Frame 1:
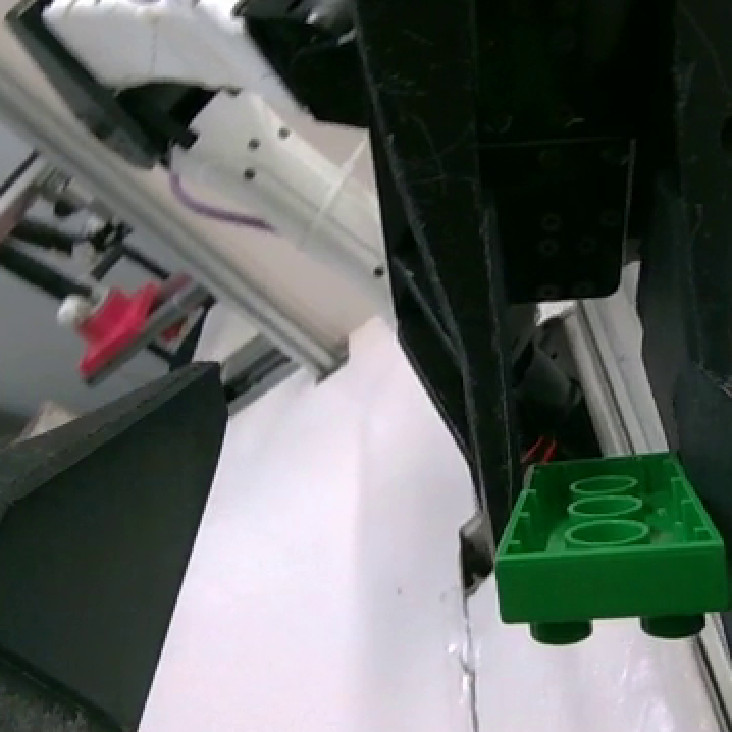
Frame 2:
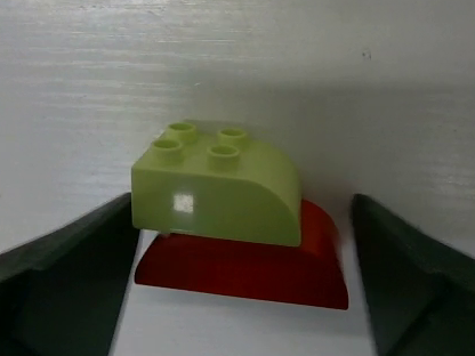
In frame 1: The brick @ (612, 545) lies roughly 5 centimetres from the fingertips.
